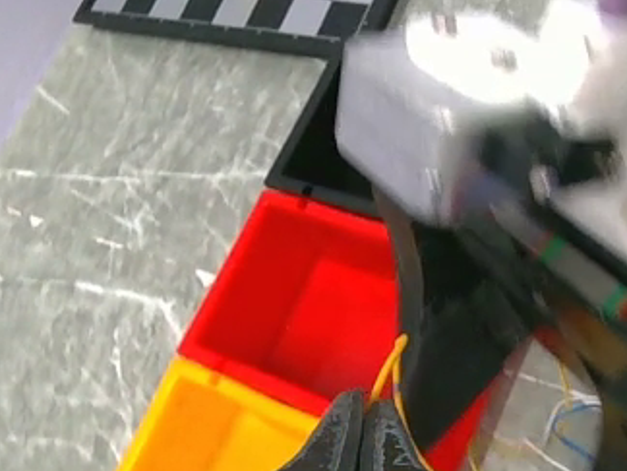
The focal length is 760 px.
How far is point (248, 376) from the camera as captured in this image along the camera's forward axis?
0.445 m

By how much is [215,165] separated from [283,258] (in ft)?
0.490

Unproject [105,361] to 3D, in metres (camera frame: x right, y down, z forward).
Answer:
(-0.159, 0.098, 0.595)

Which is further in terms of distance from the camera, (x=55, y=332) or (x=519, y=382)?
(x=55, y=332)

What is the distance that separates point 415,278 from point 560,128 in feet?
0.313

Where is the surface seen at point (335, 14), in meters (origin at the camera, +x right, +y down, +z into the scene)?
(0.020, -0.174, 0.630)

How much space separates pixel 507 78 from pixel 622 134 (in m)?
0.030

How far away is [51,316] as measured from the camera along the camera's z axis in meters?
0.638

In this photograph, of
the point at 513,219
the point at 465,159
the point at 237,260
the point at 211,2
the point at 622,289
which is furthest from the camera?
the point at 211,2

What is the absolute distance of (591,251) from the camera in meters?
0.183

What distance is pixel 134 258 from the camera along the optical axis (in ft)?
2.065

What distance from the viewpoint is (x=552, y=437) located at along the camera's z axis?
433 mm

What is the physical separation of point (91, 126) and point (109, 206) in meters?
0.093

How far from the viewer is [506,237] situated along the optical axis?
0.652 feet

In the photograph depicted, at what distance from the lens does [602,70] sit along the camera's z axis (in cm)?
14.2

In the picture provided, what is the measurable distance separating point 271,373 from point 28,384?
21.7cm

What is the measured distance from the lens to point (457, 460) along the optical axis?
0.421 metres

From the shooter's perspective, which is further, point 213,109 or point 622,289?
point 213,109

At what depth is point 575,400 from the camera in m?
0.437

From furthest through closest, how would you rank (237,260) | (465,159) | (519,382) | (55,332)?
(55,332)
(237,260)
(519,382)
(465,159)

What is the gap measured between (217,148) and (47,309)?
0.191 meters

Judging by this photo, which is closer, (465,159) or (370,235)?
(465,159)

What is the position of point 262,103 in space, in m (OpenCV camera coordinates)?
(-0.040, -0.106, 0.648)
